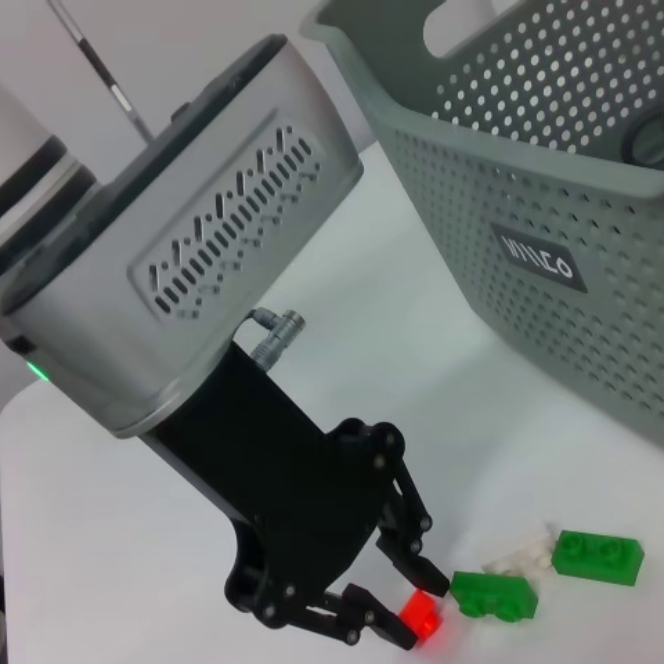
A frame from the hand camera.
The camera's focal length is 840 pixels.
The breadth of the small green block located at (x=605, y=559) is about 16 millimeters.
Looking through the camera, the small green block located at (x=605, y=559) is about 322 millimeters away.
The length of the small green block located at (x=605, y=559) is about 32 millimeters.
